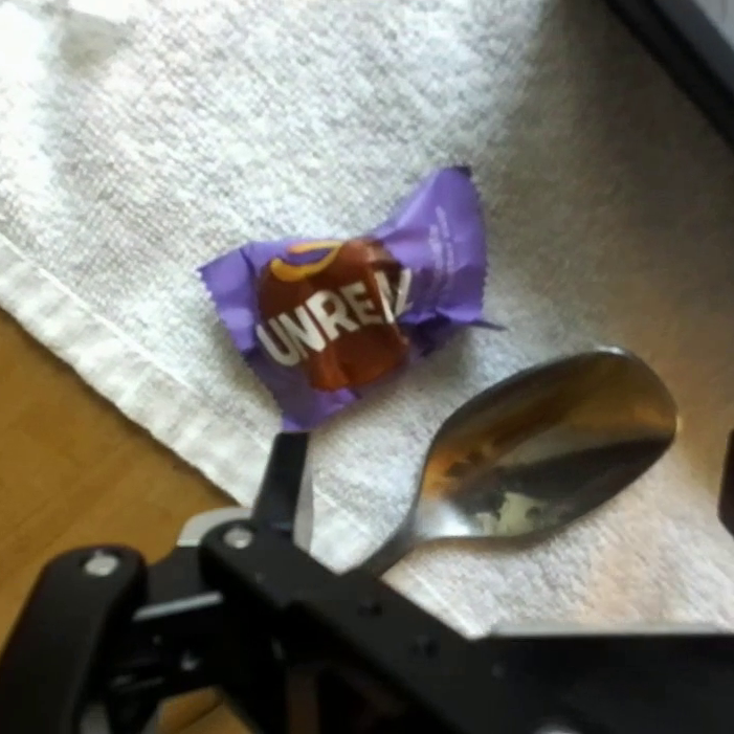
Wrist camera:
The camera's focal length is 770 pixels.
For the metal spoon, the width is 3.7cm.
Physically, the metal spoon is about 7.6cm in length.
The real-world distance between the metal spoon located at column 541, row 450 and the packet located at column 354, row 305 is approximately 5.3cm.
